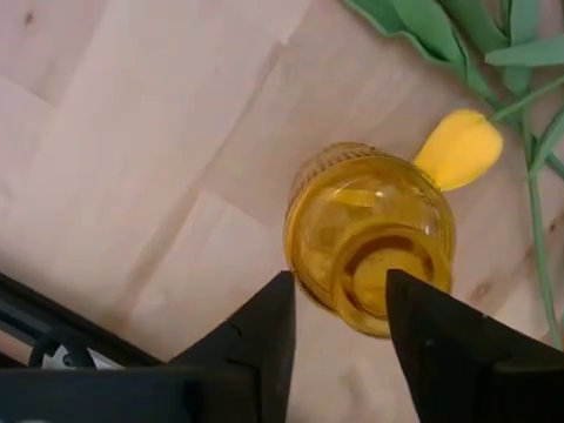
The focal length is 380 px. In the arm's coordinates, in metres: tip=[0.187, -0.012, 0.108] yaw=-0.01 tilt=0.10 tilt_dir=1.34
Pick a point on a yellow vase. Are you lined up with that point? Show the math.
Yellow vase: at (370, 236)
Where the gripper would land: (337, 281)
Offset right in the picture ≈ 0.010 m
Offset up in the picture ≈ 0.013 m
Picture right, in the arm's axes = (cos(yaw), sin(yaw)) = (cos(-0.01), sin(-0.01)) = (1.000, -0.010)
Picture up, in the arm's axes = (-sin(yaw), cos(yaw)) = (0.010, 1.000)
Move = offset right × picture right + offset up × picture up = 0.010 × (1.000, -0.010) + 0.013 × (0.010, 1.000) = (0.010, 0.013) m
Goal = tip + move = (0.187, -0.012) + (0.010, 0.013) = (0.197, 0.001) m
Distance to move = √(0.010² + 0.013²) = 0.016 m
Lined up (within 0.02 m)? 0.016 < 0.02, so yes
